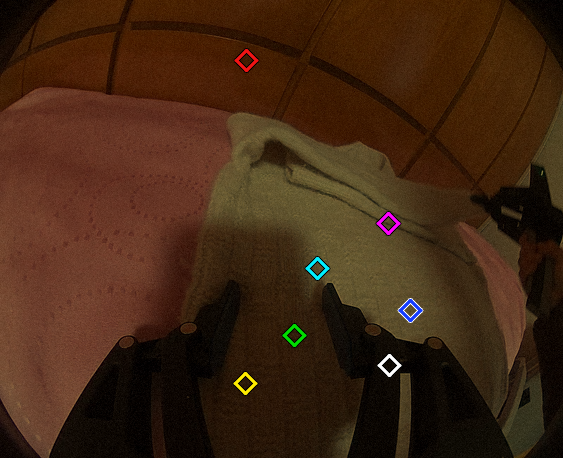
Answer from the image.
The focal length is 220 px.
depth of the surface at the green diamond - 119 mm
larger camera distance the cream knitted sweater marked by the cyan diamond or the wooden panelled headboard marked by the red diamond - The wooden panelled headboard
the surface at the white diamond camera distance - 59 mm
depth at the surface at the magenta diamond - 252 mm
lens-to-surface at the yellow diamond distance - 89 mm
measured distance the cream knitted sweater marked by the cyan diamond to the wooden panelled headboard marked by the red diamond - 405 mm
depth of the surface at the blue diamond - 164 mm
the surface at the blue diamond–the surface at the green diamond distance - 119 mm
